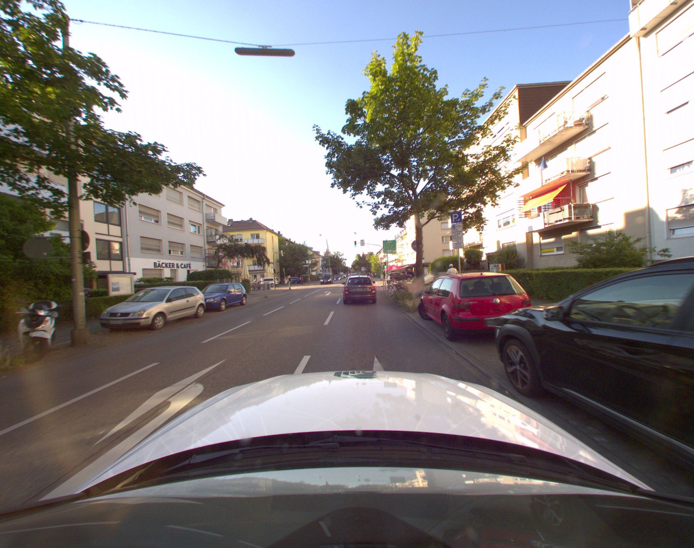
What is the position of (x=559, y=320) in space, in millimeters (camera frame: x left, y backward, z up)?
(-2053, -2572, -468)

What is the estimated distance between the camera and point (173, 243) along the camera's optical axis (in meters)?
27.1

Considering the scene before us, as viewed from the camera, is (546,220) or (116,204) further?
(546,220)

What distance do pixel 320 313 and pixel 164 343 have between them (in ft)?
16.7

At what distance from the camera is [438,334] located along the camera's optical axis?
6225mm

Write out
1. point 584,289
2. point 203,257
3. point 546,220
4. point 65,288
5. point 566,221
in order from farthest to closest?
point 203,257 > point 546,220 > point 566,221 > point 65,288 > point 584,289

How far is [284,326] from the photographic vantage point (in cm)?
793

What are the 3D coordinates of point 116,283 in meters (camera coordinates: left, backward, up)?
(11.94, -13.19, -0.54)

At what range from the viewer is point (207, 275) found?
2427 cm

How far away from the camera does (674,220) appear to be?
1165cm

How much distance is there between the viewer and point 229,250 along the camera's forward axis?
27.9m

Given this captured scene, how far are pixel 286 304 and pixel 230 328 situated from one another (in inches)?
256

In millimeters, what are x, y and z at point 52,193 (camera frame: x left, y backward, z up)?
(7732, -6704, 2017)

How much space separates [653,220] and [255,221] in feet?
197

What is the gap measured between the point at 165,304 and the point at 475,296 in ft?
33.8

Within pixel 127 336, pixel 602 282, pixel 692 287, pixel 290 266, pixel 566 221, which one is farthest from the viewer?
pixel 290 266

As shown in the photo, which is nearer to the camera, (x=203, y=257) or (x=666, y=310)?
(x=666, y=310)

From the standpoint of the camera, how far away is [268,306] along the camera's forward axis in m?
14.8

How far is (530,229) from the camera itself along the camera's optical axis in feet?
61.1

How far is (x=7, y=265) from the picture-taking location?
7.97m

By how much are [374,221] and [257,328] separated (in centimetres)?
987

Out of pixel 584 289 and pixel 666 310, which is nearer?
pixel 666 310

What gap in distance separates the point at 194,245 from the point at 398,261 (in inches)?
2140
